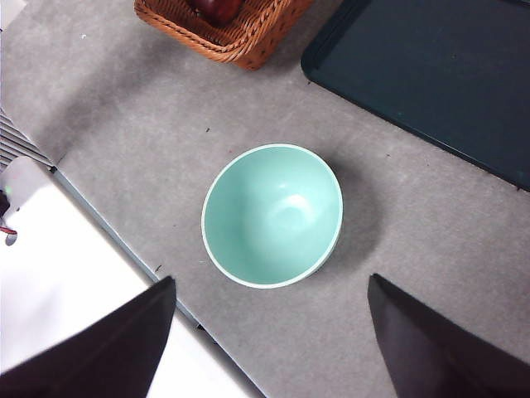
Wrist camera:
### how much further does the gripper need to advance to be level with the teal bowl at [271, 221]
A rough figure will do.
The approach depth from the fingertips to the teal bowl at [271, 221] is about 0.21 m.

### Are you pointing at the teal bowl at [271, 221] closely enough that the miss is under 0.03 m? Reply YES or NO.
NO

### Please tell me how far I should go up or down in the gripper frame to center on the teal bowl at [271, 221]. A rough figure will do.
The gripper's vertical error to the teal bowl at [271, 221], expressed in its own frame, is 0.08 m down.

